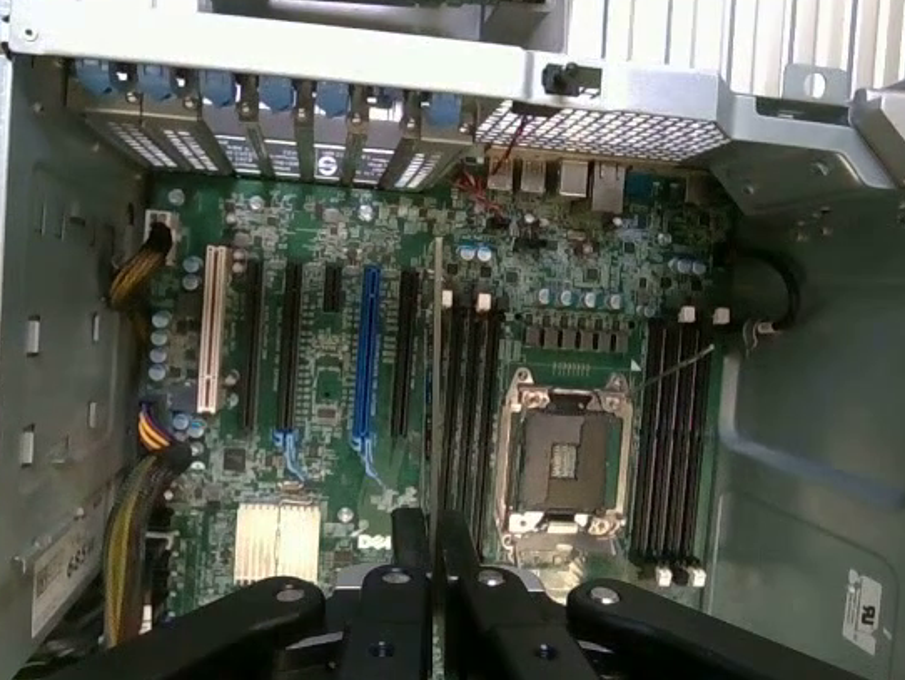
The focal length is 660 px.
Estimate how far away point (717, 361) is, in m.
0.377
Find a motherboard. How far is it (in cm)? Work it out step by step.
Pixel: (496, 356)
Endpoints: (142, 394), (716, 379)
Apparent size = √((716 - 142)² + (394 - 379)²) = 574 px
Real size ≈ 32.0 cm
Depth = focal length · real size / apparent size = 660 · 32.0 / 574 = 36.8 cm
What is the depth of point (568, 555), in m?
0.370
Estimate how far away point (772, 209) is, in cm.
30.6
